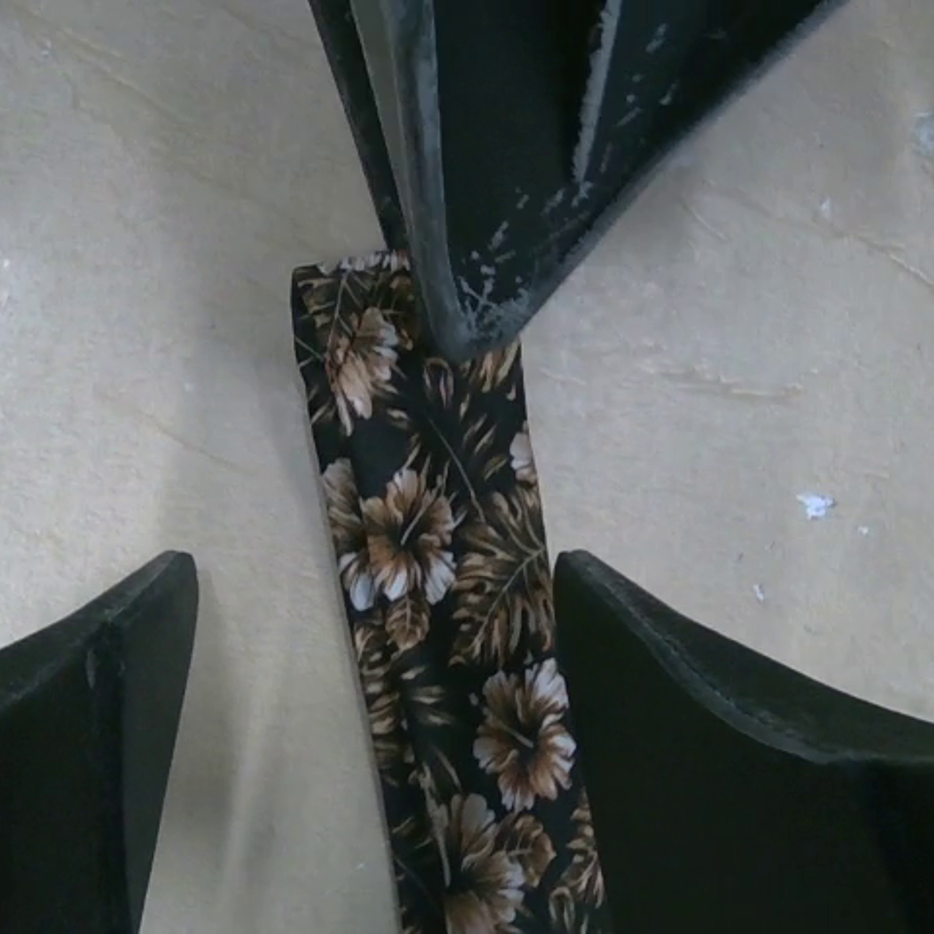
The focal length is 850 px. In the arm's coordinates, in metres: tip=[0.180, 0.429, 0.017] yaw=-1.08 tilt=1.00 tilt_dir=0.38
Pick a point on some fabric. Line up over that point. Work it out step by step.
Fabric: at (417, 417)
Spot straight below the gripper: (374, 567)
Offset right in the image ≈ 0.006 m
Offset up in the image ≈ 0.025 m
Image right, in the arm's axes = (cos(yaw), sin(yaw)) = (cos(-1.08), sin(-1.08)) = (0.471, -0.882)
Image up, in the arm's axes = (-sin(yaw), cos(yaw)) = (0.882, 0.471)
Move = offset right · image right + offset up · image up = 0.006 · (0.471, -0.882) + 0.025 · (0.882, 0.471) = (0.025, 0.006) m
New position = tip + move = (0.180, 0.429) + (0.025, 0.006) = (0.205, 0.435) m
Length of the move = √(0.025² + 0.006²) = 0.026 m
Lined up already (within 0.02 m)? 0.026 ≥ 0.02, so no
